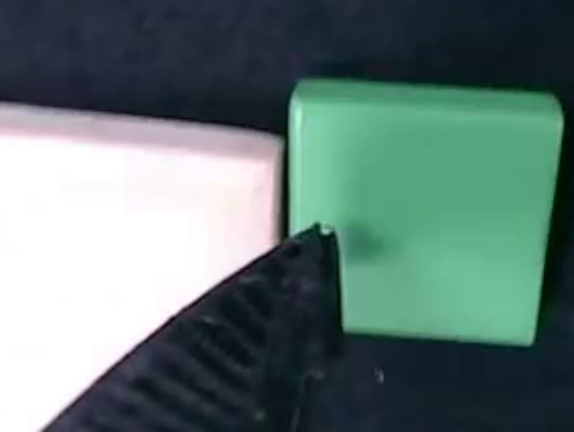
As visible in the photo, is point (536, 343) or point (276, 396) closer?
point (276, 396)

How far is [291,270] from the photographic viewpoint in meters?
0.120

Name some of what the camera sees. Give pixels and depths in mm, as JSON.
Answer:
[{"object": "green square", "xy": [422, 203], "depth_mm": 126}]

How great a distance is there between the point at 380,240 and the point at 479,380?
1.29 inches

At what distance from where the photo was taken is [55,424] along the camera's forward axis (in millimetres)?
98

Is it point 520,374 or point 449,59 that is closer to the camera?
point 449,59

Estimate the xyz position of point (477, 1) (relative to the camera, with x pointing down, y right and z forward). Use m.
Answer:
(-0.028, 0.025, 0.117)

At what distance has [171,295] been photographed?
14.6 cm

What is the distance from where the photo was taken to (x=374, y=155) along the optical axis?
0.405 ft

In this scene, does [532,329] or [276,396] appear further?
[532,329]

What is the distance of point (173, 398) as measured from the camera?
10.1cm

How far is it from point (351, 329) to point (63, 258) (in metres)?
0.044

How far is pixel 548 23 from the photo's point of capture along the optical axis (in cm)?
11.7

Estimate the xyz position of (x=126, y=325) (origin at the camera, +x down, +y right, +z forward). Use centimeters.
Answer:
(1.7, -2.5, 15.0)

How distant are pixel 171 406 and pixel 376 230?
0.138 feet

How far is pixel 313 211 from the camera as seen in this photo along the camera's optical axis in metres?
0.130

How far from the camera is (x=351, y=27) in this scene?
122mm

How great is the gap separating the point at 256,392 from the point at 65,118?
5.4 centimetres
